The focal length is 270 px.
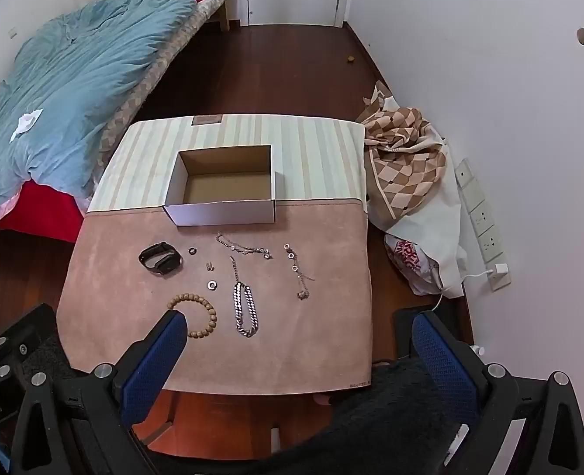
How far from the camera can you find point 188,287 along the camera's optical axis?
403 mm

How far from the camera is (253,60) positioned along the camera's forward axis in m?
1.522

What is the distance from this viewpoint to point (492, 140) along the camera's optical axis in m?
0.600

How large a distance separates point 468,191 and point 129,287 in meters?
0.957

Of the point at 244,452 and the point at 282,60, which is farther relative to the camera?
the point at 282,60

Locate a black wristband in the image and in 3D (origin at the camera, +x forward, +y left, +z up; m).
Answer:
(161, 259), at (0.390, 0.207, -0.035)

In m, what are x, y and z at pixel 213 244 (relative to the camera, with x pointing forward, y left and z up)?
(0.437, 0.130, -0.012)

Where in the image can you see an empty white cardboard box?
(221, 211)

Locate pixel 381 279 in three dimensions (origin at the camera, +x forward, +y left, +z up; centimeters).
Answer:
(87.2, -30.3, -14.4)

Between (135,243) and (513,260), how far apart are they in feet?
2.951

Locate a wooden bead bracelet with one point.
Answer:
[203, 309]

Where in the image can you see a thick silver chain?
[245,309]

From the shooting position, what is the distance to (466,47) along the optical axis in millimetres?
595

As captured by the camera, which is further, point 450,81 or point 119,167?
point 450,81

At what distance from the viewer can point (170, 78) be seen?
55.96 inches

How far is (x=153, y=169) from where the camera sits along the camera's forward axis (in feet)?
1.666

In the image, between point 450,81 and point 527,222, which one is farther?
point 450,81

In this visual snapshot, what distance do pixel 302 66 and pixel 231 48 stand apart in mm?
616

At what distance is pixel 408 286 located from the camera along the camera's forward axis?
33.88 inches

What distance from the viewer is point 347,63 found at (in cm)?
155.5

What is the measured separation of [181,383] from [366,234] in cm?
39.0
